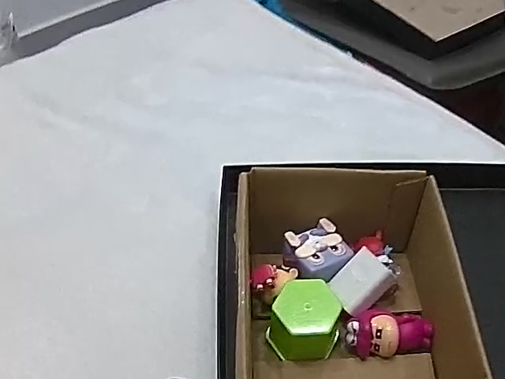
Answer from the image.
Operator: Looking at the picture, would you say the white cloth at (8,259) is left or right of the green hexagonal container at (301,330)?
Robot: left
Operator: is the green hexagonal container at (301,330) less than 2.8 cm across
Robot: nope
Operator: To reach the green hexagonal container at (301,330), which vertical direction in the picture must the white cloth at (8,259) travel?
Robot: down
